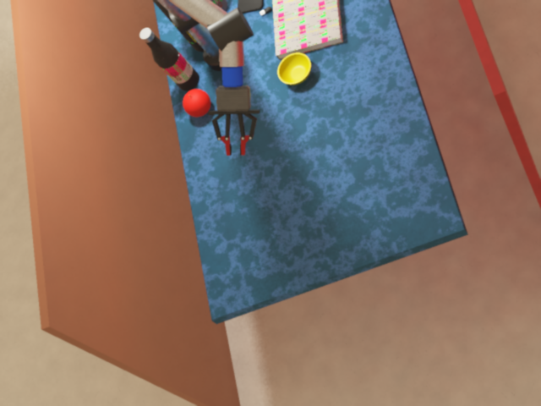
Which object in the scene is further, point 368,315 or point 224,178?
point 368,315

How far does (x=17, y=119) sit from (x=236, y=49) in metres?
2.027

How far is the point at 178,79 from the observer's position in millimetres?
2532

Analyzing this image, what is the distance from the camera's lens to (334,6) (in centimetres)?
247.8

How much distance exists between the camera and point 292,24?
250.6 cm

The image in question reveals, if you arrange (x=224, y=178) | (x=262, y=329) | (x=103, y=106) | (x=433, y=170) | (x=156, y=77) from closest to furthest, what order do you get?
(x=433, y=170)
(x=224, y=178)
(x=103, y=106)
(x=262, y=329)
(x=156, y=77)

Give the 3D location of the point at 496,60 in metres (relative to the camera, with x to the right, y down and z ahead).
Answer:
(0.699, -0.440, 3.123)

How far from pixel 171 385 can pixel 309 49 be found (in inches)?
36.28

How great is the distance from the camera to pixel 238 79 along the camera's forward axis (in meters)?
2.014

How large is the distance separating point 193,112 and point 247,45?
0.231 m

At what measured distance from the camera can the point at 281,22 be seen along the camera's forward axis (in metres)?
2.523

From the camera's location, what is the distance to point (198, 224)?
2.409m

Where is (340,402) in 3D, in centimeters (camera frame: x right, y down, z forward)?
(19.9, 56.9, 288.8)

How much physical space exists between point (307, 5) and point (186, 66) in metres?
0.337

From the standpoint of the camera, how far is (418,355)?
2.851 meters

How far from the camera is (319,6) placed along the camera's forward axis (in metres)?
2.496

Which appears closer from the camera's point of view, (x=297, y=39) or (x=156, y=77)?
(x=297, y=39)

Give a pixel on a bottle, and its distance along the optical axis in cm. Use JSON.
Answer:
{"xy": [171, 61], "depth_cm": 246.6}
